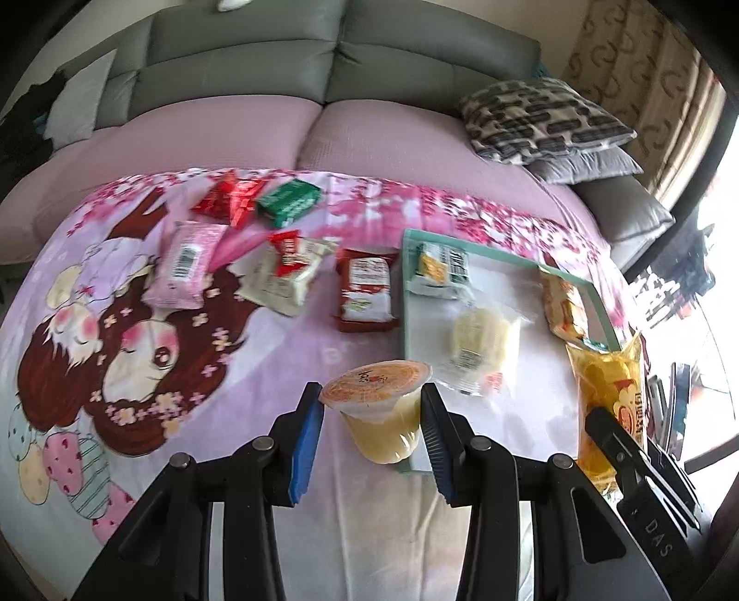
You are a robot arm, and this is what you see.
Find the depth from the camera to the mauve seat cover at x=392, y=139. ~48.1 cm
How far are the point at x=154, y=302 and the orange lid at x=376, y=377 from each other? ~21.9 cm
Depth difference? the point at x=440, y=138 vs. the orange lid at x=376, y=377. ~40.6 cm
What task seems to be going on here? Sorting packaged snacks into a tray
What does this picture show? A black gripper holds a small cup with an orange lid over a table with a colourful illustrated cover, where packaged snacks and a white tray with a green rim sit in front of a sofa.
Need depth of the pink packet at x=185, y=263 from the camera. ~20.7 cm
